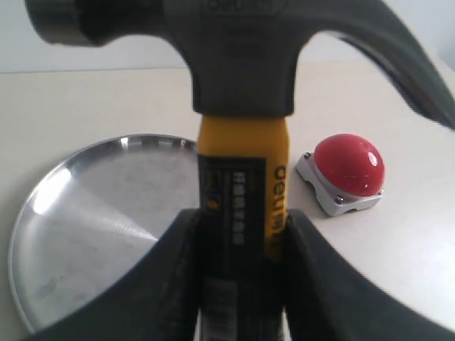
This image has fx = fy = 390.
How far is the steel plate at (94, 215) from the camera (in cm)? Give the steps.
True size: about 22.8 cm
Edge pixels: (11, 288), (183, 139)
Size in the image = sqrt((183 - 11)^2 + (288 - 139)^2) = 228 px
Depth = focal length * true size / size in the image = 390 * 22.8 / 228 = 39.0 cm
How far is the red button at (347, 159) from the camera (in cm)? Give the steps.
True size: about 8.9 cm
Edge pixels: (326, 138), (379, 191)
Size in the image = sqrt((379 - 326)^2 + (191 - 138)^2) = 75 px
Depth = focal length * true size / size in the image = 390 * 8.9 / 75 = 46.3 cm
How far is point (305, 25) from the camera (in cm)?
8.2
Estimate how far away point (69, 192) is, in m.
0.40
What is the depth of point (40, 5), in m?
0.08
